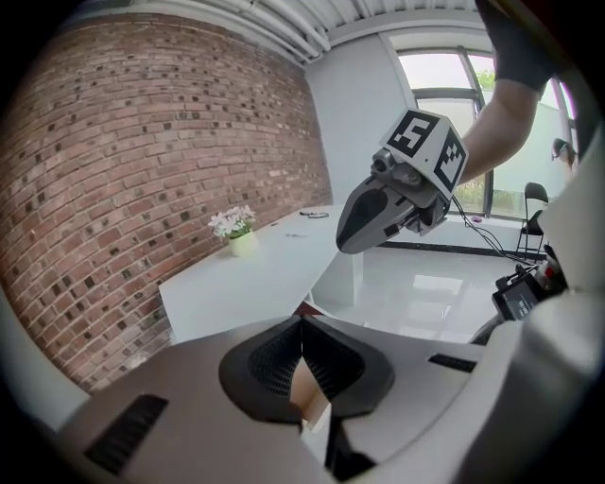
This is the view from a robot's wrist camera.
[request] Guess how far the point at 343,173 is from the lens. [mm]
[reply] 1706mm
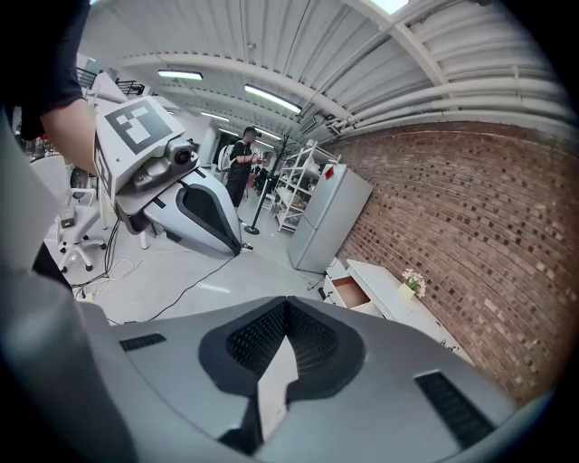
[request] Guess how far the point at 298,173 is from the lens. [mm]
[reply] 3408mm
